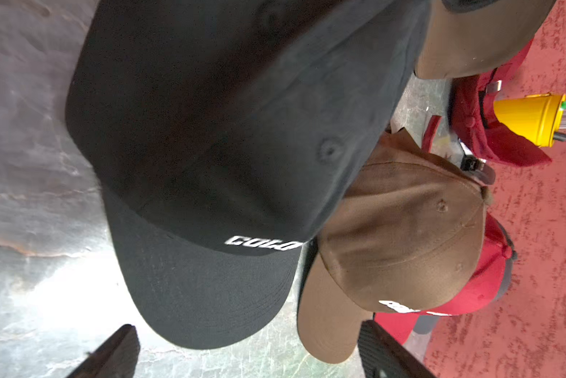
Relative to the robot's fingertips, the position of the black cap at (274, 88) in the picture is higher.
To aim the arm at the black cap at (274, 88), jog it 9 mm to the right and 81 mm up.
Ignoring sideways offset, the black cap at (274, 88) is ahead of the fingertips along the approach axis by 26 mm.
